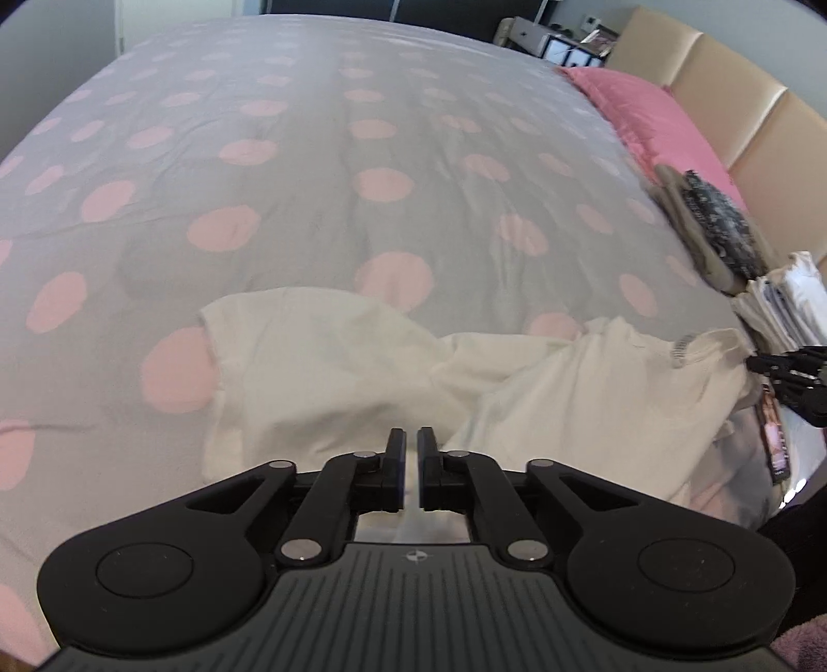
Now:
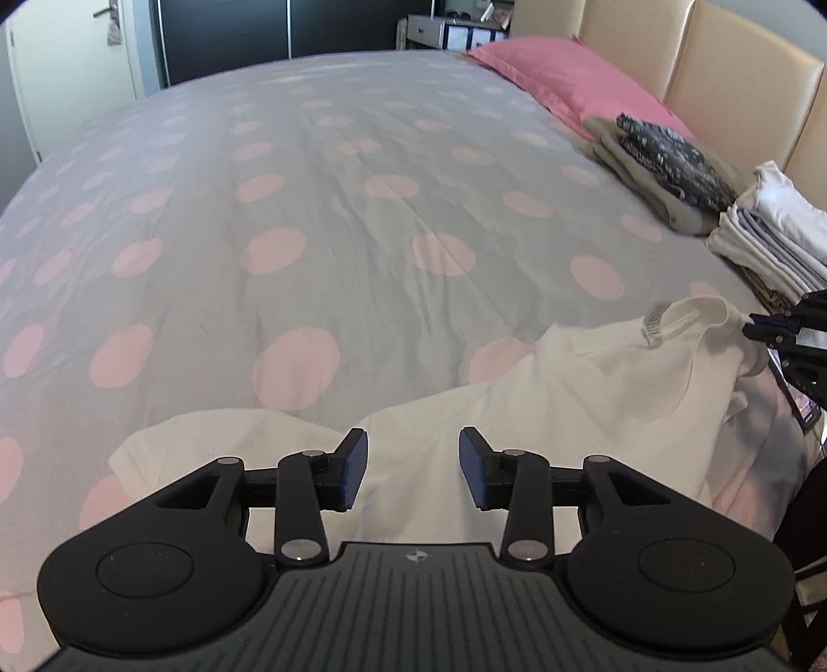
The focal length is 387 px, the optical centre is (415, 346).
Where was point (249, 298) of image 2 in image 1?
[359, 215]
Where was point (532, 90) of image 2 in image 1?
[615, 123]
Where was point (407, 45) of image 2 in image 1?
[506, 43]
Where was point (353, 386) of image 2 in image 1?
[441, 310]
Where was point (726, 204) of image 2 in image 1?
[757, 275]
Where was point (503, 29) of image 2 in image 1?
[600, 57]
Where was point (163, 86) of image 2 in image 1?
[263, 11]
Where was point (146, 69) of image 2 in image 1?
out of view
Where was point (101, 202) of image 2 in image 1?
[208, 95]
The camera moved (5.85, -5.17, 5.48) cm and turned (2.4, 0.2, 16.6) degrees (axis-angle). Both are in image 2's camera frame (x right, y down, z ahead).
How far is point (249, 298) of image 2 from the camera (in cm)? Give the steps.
In image 1: (359, 215)
Lens distortion: too large to triangulate
Depth by eye ≈ 32.5 cm
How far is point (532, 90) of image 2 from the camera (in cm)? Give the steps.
In image 1: (615, 123)
Lens distortion: too large to triangulate
Depth by eye ≈ 90.6 cm
